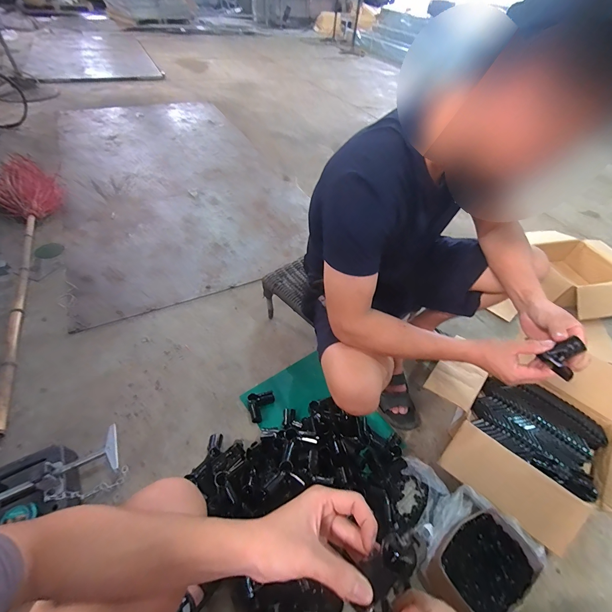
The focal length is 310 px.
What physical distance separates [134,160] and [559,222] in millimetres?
2667

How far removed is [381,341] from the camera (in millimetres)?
624

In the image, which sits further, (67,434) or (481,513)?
(67,434)

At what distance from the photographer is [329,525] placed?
0.32 metres

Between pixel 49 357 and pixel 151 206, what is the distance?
935 mm

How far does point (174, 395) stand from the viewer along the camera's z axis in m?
0.93

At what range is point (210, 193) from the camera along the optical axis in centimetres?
172.4

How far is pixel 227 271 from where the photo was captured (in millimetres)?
1309

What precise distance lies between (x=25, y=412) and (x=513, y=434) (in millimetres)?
1318

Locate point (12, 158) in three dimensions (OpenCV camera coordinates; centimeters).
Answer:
(-127.9, -64.3, 135.5)

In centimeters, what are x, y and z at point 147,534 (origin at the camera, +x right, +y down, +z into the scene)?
(-16.2, 23.3, 31.8)

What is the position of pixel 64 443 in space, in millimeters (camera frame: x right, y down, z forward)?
(-632, 359, 815)

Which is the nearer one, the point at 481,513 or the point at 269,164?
the point at 481,513

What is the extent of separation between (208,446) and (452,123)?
88.3 cm

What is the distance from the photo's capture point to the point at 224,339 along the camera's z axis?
110.6 cm

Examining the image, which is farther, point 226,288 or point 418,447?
point 226,288

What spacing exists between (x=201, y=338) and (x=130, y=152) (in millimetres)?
1624

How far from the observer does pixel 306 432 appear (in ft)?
2.53

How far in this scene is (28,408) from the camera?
84.7 centimetres

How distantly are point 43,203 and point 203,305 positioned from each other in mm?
901

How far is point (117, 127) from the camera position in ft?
7.18

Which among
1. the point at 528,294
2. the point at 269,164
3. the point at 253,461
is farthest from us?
the point at 269,164

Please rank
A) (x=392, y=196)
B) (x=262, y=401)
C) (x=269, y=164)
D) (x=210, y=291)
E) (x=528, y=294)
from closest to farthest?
(x=392, y=196) < (x=528, y=294) < (x=262, y=401) < (x=210, y=291) < (x=269, y=164)
